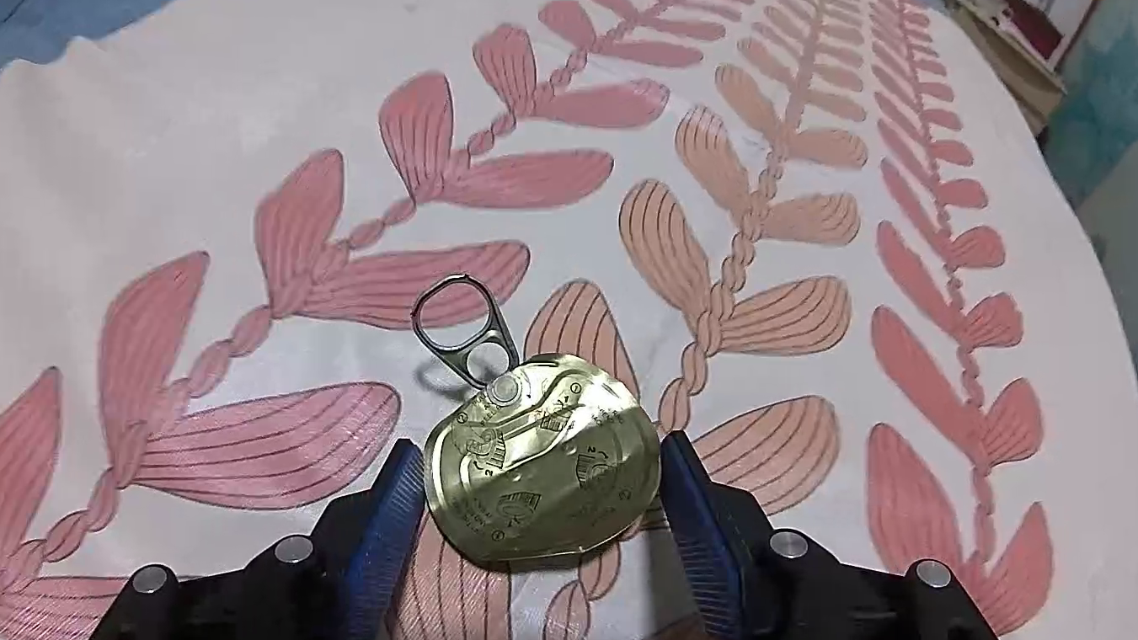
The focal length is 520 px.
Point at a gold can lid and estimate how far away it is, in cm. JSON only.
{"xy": [542, 463], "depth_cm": 11.3}
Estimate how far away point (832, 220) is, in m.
0.209
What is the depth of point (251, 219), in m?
0.159
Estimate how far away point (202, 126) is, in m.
0.185
